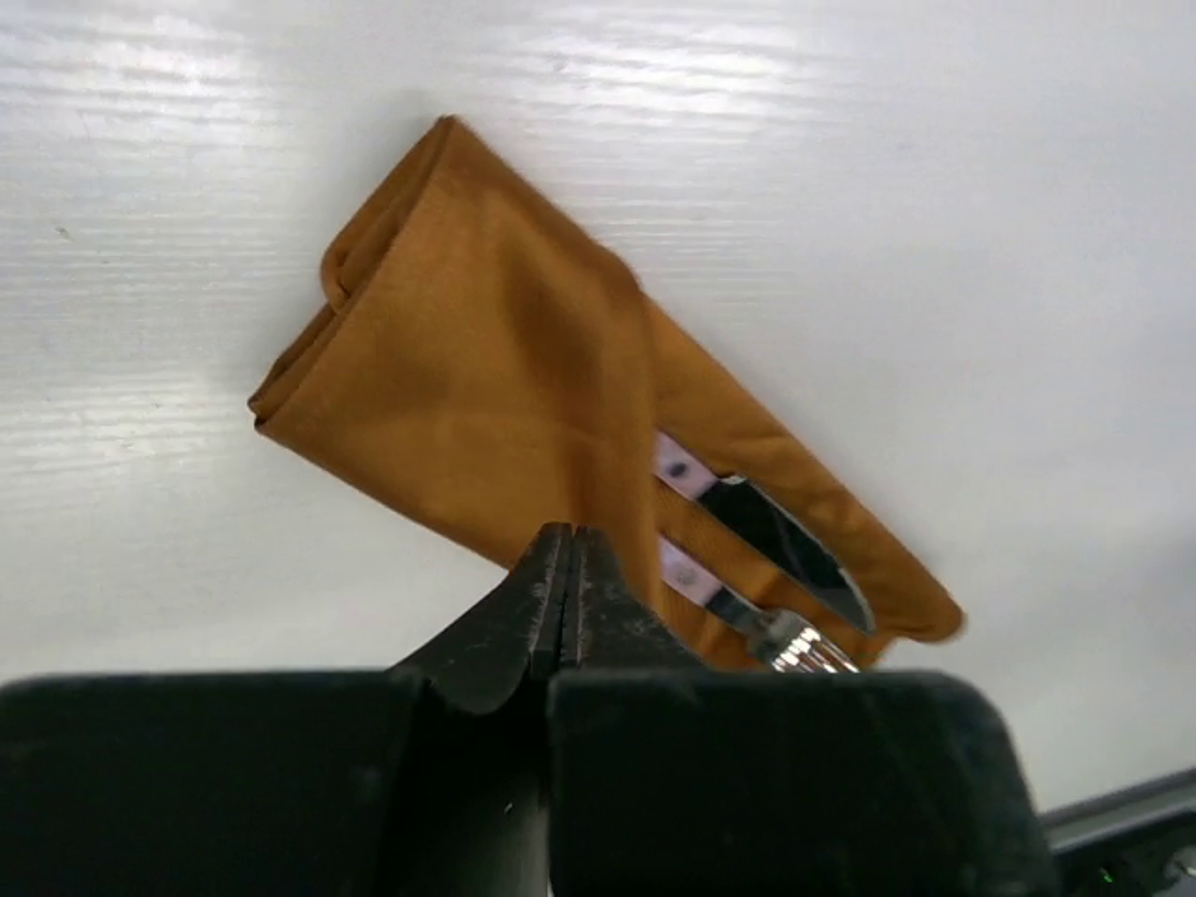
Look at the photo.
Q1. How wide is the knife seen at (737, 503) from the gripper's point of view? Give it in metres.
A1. 0.017 metres.

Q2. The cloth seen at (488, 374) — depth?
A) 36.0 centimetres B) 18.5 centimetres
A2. B) 18.5 centimetres

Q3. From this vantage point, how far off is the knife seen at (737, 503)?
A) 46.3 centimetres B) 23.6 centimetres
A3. B) 23.6 centimetres

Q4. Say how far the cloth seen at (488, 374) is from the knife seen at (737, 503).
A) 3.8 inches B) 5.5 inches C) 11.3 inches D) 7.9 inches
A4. A) 3.8 inches

